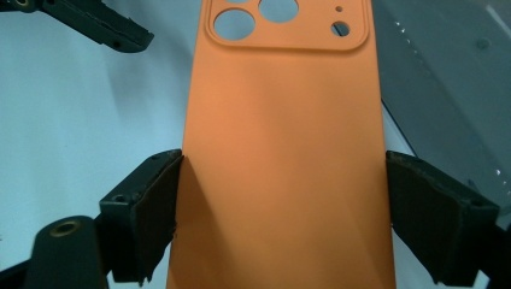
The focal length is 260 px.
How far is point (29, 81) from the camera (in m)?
0.174
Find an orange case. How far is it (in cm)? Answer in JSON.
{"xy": [282, 217], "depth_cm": 7.8}
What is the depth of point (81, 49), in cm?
18.1
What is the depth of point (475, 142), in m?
0.152
